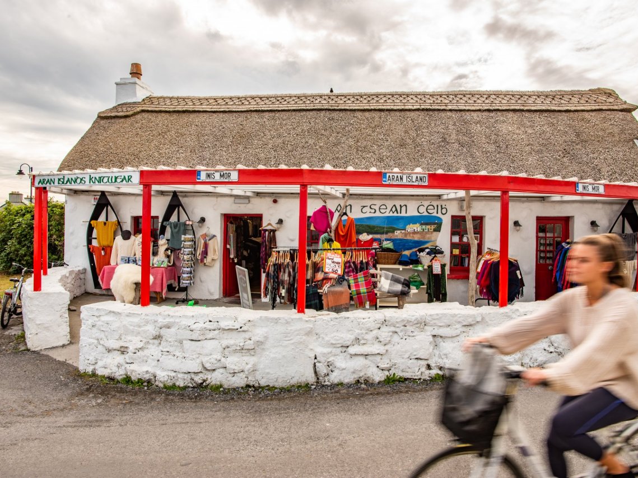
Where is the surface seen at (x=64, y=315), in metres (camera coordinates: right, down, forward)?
(-4.16, 1.26, 7.14)

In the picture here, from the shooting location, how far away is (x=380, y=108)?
1209cm

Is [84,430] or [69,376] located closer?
[84,430]

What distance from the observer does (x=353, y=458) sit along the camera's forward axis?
3562mm

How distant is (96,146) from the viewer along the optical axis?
11425mm

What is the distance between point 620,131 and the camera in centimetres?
1086

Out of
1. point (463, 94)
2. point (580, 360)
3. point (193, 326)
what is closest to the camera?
point (580, 360)

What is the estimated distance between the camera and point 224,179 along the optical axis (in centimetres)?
563

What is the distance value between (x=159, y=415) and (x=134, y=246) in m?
6.28

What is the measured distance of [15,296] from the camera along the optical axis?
862cm

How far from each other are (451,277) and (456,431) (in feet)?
26.3

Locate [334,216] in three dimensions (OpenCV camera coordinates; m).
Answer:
(0.33, -0.47, 9.02)

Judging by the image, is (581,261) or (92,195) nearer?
(581,261)

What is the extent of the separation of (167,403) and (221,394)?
1.97 feet

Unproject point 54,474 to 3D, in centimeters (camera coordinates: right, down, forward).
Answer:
(-206, 183, 339)

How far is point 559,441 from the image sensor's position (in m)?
2.20

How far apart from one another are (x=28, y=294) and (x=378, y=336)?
18.4ft

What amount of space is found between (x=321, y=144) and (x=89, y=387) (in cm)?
721

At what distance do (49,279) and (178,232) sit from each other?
8.57 feet

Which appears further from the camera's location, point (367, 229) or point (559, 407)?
point (367, 229)

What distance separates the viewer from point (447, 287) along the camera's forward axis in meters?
9.73

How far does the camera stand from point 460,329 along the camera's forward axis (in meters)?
5.50

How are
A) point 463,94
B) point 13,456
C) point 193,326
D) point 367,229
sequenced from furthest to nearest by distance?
point 463,94 > point 367,229 > point 193,326 > point 13,456
